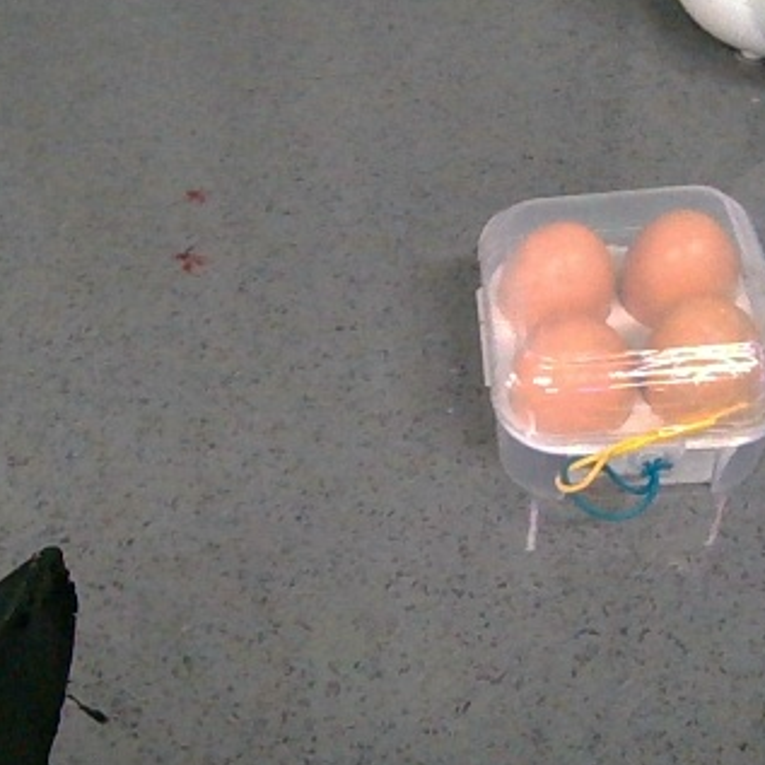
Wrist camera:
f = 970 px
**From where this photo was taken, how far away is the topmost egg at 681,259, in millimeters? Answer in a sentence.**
In camera coordinates, the topmost egg at 681,259 has a depth of 336 millimeters.

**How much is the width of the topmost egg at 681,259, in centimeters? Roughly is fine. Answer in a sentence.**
The true width of the topmost egg at 681,259 is 4 centimeters.

